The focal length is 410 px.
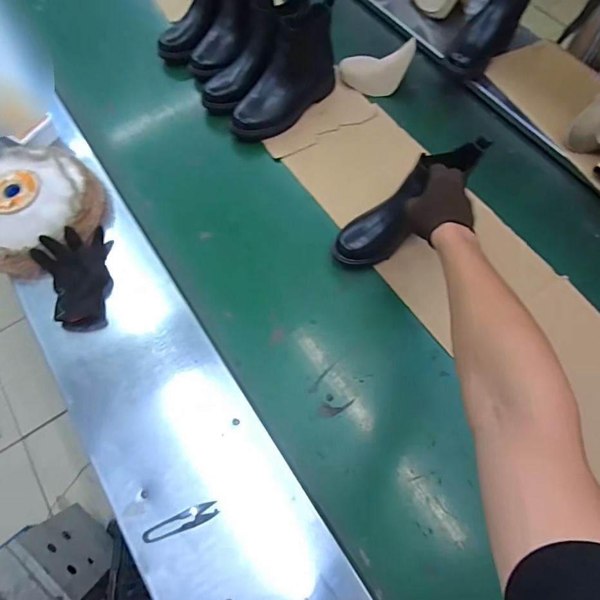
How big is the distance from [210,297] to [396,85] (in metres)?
0.583

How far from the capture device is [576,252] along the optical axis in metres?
0.735

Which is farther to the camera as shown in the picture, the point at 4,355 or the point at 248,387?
the point at 4,355

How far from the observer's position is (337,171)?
79.9cm

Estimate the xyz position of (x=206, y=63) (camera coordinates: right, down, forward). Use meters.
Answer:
(-0.204, -0.515, 0.898)

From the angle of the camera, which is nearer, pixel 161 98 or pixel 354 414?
pixel 354 414

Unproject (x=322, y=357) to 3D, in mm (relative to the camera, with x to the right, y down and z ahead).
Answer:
(38, 95, 681)

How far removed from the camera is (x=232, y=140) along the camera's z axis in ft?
2.854

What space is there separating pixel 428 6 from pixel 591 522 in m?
1.052

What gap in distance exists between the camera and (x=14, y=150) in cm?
72.6

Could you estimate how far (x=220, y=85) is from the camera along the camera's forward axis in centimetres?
83.3

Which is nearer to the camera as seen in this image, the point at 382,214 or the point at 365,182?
the point at 382,214

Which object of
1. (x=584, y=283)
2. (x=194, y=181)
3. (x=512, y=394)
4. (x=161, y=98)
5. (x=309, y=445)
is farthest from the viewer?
(x=161, y=98)

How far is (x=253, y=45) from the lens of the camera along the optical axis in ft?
2.639

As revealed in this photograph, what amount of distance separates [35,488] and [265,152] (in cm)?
121.6

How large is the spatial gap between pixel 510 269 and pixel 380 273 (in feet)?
0.680

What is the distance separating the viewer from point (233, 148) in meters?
0.862

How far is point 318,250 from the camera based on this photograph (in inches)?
29.68

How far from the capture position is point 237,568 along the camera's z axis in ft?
1.756

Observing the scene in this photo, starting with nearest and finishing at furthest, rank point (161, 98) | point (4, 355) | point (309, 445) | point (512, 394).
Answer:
point (512, 394) < point (309, 445) < point (161, 98) < point (4, 355)

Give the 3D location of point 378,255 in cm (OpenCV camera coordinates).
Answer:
(13.5, -7.6, 71.4)

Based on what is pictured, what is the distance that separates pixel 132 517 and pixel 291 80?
801mm

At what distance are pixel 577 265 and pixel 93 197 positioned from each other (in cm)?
86.2
